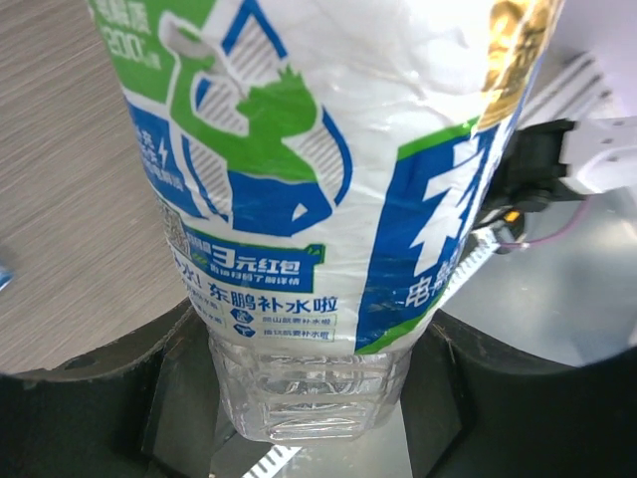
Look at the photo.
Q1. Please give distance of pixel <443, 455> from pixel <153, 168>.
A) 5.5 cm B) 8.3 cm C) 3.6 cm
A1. B

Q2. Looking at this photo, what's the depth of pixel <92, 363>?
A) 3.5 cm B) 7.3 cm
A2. B

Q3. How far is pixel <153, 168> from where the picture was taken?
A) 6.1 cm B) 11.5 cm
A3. A

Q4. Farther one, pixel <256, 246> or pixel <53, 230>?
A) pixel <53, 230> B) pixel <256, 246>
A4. A

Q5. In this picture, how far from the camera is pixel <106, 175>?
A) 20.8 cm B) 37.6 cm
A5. B

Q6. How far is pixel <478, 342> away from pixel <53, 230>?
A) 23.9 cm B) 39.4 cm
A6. B

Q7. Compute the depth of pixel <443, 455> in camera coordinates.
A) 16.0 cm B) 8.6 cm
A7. B

